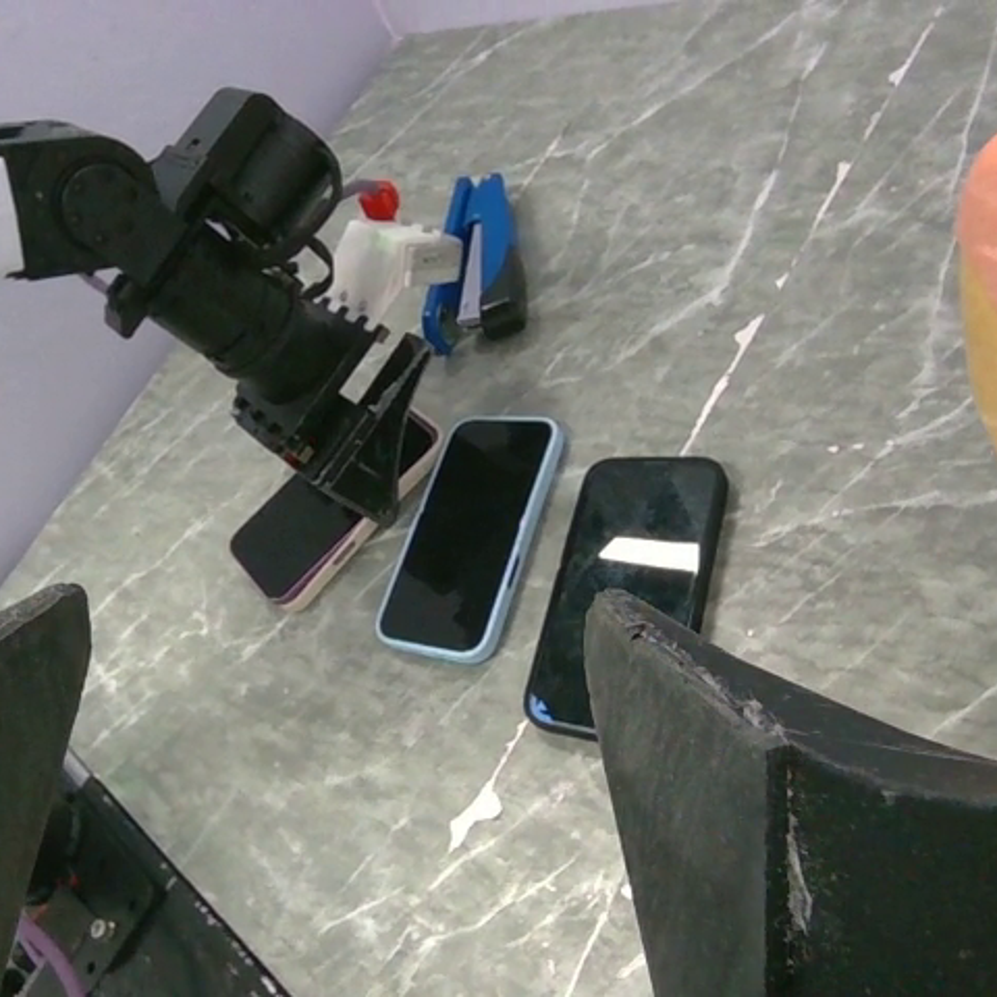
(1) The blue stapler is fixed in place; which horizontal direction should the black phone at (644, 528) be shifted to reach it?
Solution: left
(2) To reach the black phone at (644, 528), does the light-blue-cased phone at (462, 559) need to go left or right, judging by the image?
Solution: right
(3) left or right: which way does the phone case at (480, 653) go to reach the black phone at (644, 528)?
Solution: right
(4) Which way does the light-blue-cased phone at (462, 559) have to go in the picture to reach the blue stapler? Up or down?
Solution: up
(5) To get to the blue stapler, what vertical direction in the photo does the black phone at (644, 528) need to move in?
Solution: up
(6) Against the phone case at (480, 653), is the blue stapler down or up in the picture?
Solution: up
